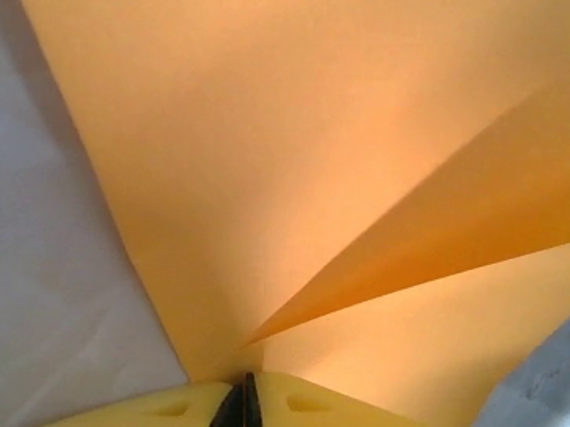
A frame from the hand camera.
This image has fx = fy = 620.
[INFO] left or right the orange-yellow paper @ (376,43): Right
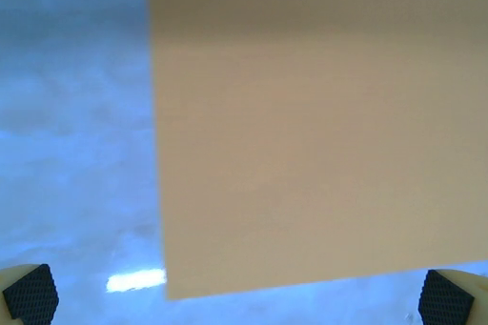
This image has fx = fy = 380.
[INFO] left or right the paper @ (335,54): Right
